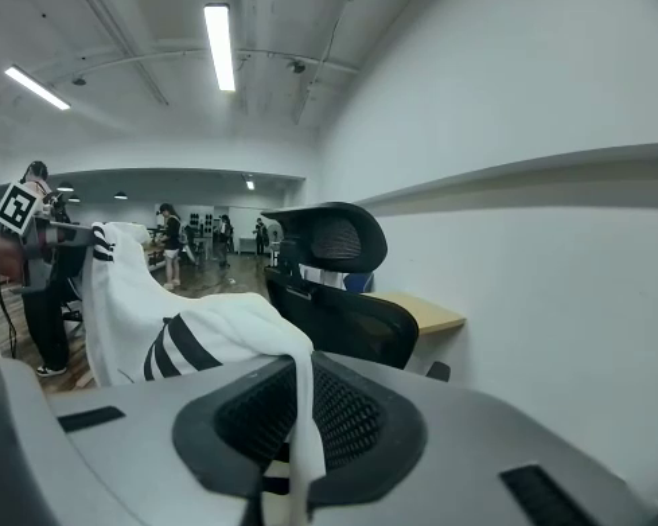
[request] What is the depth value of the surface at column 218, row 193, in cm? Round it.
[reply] 470 centimetres.
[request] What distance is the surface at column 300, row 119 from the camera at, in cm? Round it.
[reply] 307 centimetres.
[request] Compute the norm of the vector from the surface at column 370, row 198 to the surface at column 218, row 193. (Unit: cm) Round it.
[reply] 455 centimetres.
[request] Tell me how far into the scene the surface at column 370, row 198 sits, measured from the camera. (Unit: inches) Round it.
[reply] 71 inches.
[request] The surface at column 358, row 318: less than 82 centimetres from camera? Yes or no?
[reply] Yes.
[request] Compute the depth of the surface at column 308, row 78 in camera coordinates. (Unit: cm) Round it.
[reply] 205 centimetres.
